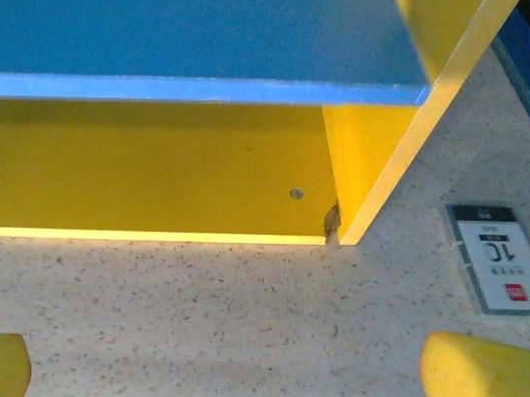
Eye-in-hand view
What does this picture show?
A yellow and blue shelf-like structure stands on a speckled pale surface, with a small printed card to its right and yellow gripper tips at the bottom corners.
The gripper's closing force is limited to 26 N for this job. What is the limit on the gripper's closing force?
26 N
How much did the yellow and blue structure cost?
The photo can't tell us what it cost.
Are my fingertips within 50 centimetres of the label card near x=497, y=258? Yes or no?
Yes
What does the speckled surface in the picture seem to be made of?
stone or terrazzo
